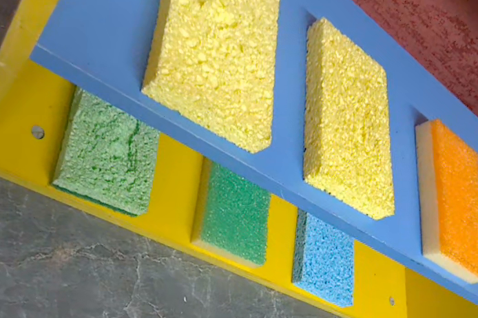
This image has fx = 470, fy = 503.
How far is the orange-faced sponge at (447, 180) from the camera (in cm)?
36.7
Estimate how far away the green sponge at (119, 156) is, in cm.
34.6
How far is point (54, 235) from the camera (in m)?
0.34
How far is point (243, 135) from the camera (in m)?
0.26
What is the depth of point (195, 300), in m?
0.40
